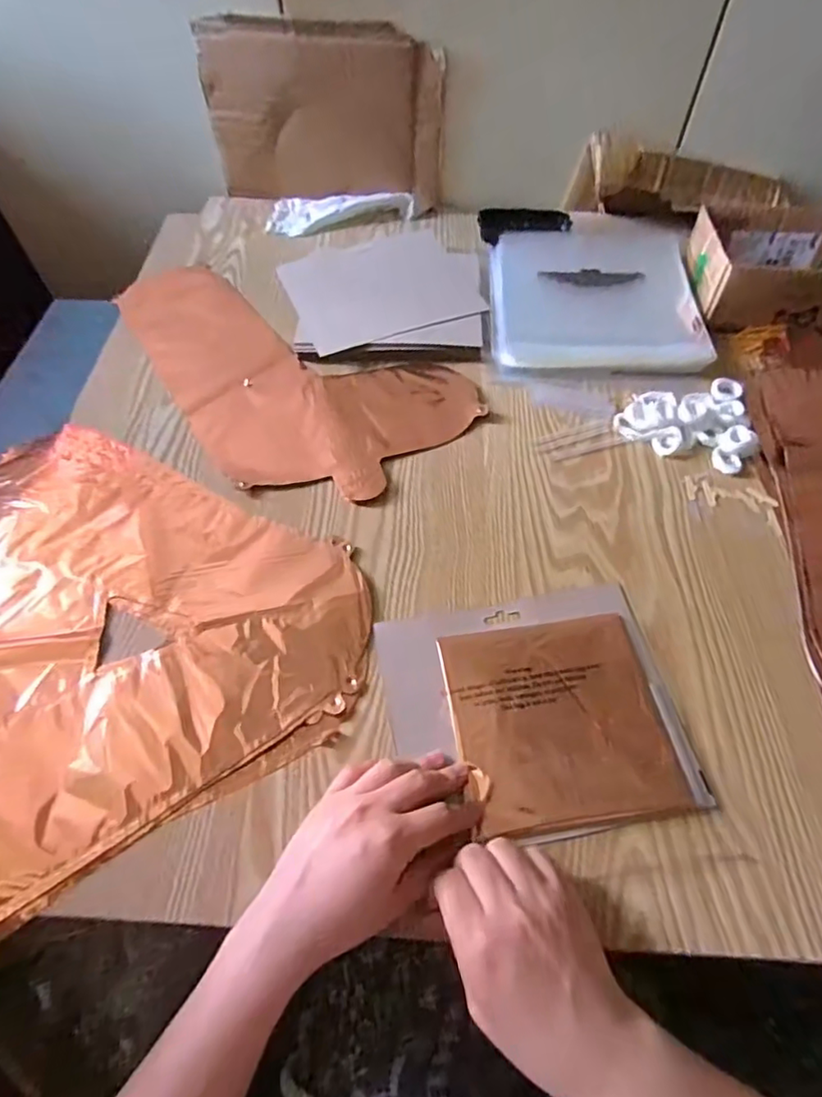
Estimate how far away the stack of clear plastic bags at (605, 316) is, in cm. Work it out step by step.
Edges: (491, 334), (710, 335)
Actual span: about 24.3 cm
Span in pixels = sqrt((710 - 491)^2 + (335 - 334)^2) = 219 px
Focal length: about 570 px
Depth = focal length * actual span / span in pixels = 570 * 24.3 / 219 = 63.2 cm
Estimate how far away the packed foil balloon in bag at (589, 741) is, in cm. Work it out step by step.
Edges: (454, 741), (661, 705)
Actual span: about 14.3 cm
Span in pixels = sqrt((661 - 454)^2 + (741 - 705)^2) = 210 px
Depth = focal length * actual span / span in pixels = 570 * 14.3 / 210 = 38.8 cm
